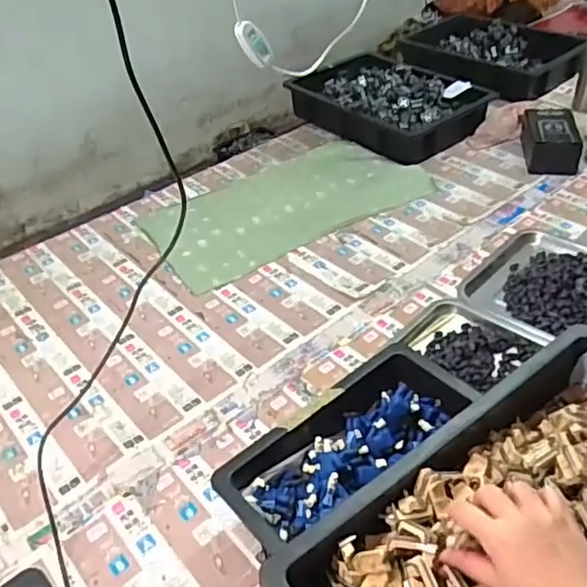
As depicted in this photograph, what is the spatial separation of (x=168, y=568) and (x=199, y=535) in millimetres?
49

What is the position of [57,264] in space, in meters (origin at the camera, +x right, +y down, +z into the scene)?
(-0.467, -0.057, 1.191)

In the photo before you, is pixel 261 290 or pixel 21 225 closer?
pixel 261 290

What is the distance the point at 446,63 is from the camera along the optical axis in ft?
5.785

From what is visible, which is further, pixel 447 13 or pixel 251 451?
pixel 447 13

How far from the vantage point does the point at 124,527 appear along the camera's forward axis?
2.449ft

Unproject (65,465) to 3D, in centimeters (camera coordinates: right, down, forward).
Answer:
(-31.2, 23.5, 82.4)

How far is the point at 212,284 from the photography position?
111.5cm

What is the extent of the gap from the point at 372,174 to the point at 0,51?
1742mm

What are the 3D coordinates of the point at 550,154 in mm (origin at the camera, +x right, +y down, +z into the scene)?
(564, -306, 1322)

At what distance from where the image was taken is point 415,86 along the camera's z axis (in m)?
1.561

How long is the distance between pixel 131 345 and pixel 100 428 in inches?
6.79

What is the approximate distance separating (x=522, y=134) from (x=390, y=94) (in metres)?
0.342

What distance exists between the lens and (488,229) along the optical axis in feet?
3.927

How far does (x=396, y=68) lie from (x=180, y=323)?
39.25 inches

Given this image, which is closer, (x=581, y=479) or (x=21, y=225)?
(x=581, y=479)

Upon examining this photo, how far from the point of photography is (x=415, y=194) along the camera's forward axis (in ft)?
4.309

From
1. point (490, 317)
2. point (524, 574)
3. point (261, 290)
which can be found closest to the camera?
point (524, 574)

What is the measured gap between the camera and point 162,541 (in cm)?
72.7

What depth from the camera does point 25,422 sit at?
889 mm

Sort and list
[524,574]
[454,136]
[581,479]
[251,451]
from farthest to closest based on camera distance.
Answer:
1. [454,136]
2. [251,451]
3. [581,479]
4. [524,574]

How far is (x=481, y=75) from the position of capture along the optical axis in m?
1.716

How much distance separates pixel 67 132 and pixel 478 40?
1591 mm
